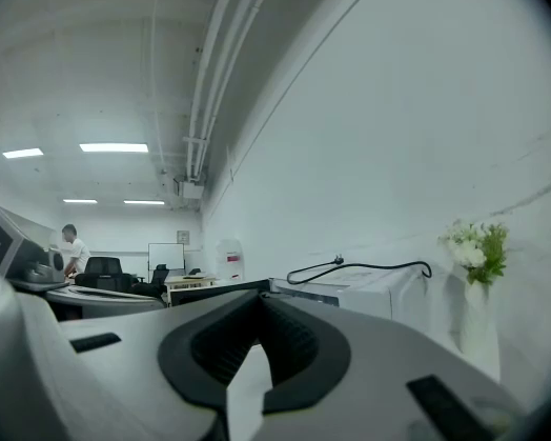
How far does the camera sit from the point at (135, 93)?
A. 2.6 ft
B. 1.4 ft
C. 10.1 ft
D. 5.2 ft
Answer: D
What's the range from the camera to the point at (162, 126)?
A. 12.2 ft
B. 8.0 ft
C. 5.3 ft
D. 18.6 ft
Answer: B
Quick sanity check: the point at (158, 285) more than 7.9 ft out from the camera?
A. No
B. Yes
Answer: B
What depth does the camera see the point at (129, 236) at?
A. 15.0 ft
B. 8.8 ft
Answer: A
